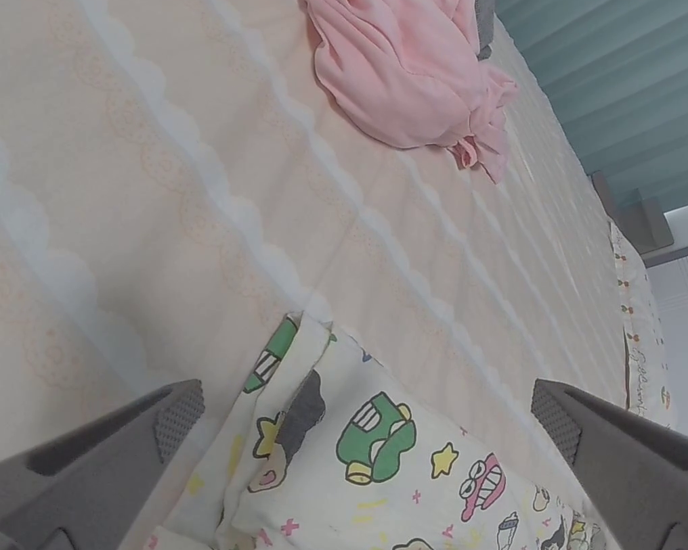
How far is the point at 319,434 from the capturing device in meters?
0.15

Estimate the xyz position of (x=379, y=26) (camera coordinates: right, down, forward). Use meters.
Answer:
(0.022, -0.164, 0.196)

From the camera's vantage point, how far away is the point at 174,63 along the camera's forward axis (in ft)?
0.48

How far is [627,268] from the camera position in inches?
37.06

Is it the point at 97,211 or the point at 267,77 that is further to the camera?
the point at 267,77

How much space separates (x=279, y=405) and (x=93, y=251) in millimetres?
95

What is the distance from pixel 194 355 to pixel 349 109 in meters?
0.18

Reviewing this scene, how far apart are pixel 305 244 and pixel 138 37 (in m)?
0.14

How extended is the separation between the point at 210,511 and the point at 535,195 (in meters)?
0.56

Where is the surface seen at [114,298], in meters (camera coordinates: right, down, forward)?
(-0.083, 0.011, 0.117)

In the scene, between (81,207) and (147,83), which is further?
(147,83)

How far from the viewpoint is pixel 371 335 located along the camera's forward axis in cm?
20.3

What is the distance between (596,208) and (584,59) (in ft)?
2.08

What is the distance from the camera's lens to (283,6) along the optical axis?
0.21 m

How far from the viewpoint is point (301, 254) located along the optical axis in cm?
18.2

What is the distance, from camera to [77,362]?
0.10 metres

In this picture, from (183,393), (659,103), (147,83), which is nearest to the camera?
(183,393)

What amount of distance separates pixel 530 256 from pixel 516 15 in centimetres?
123.2

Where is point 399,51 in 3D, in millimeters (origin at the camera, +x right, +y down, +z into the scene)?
(37, -151, 205)

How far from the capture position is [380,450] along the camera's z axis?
17.5 cm

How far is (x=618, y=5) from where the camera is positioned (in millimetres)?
824

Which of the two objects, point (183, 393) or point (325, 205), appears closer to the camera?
point (183, 393)

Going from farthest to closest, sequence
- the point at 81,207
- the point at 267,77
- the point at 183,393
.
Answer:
1. the point at 267,77
2. the point at 81,207
3. the point at 183,393
